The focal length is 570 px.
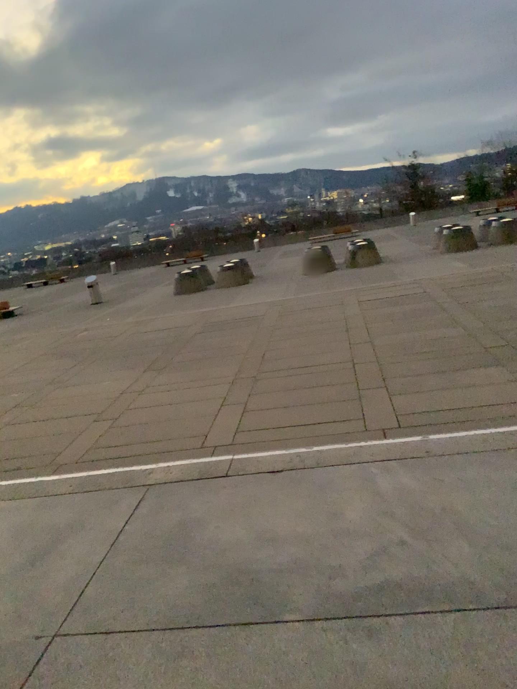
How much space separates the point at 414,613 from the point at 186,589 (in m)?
1.02

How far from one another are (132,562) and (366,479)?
1.40 m

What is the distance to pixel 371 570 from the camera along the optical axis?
8.25ft

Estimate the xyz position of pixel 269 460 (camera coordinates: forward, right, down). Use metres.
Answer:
(3.89, 0.08, 0.84)

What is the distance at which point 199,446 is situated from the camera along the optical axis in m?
4.53

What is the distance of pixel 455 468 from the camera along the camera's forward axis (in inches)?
131

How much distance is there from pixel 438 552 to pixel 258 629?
88 cm

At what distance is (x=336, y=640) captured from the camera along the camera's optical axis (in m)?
2.16

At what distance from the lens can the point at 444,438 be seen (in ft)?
11.8

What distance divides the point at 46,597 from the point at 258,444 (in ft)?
6.59

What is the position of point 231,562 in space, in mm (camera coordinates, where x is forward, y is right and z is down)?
(2758, -124, 1087)

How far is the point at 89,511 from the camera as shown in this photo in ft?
11.5

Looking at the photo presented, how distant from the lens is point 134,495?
365 centimetres

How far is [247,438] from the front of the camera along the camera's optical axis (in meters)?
4.52

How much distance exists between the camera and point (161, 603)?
8.36ft

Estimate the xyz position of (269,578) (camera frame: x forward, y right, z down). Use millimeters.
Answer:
(2586, 54, 1092)
